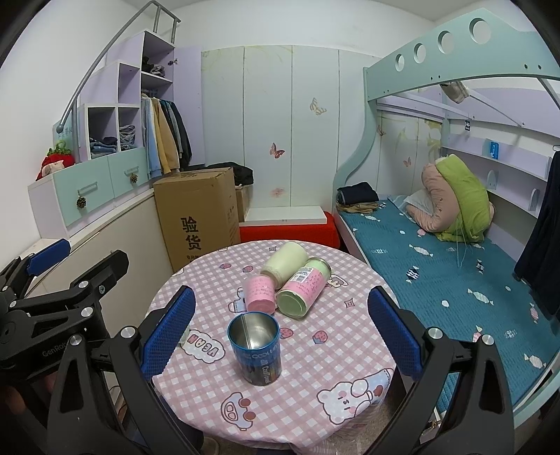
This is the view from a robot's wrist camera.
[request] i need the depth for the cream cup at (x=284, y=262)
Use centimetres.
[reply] 46.9
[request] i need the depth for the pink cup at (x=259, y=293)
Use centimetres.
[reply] 39.3
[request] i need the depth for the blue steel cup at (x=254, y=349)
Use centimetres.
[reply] 22.2
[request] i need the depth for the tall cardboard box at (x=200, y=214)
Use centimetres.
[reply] 116.7
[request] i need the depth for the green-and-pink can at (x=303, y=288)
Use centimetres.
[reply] 38.8
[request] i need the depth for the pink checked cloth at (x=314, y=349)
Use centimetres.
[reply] 32.7
